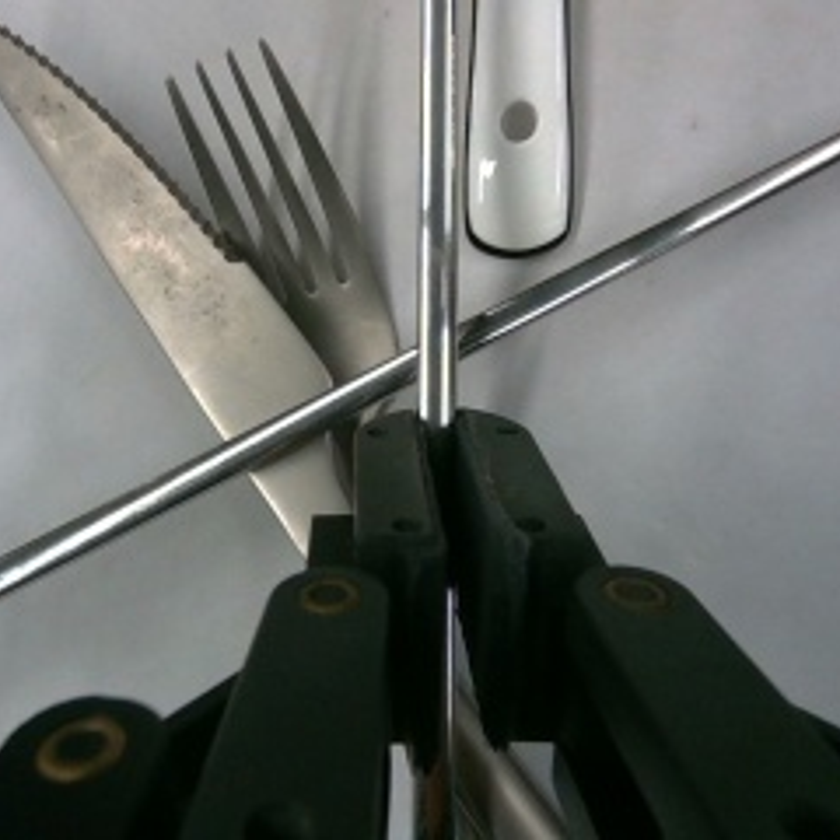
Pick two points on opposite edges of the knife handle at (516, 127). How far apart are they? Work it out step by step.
Real size ≈ 1.6 cm
Edges: (470, 127), (568, 127)
Apparent size = 568 − 470 = 98 px
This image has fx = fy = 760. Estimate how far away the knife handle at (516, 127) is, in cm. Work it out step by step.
Distance = focal length × real size / apparent size = 760 × 1.6 / 98 = 12.4 cm
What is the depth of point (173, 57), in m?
0.143
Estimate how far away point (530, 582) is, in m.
0.072
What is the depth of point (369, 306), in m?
0.135
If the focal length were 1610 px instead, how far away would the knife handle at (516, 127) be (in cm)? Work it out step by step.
Distance = focal length × real size / apparent size = 1610 × 1.6 / 98 = 26.3 cm
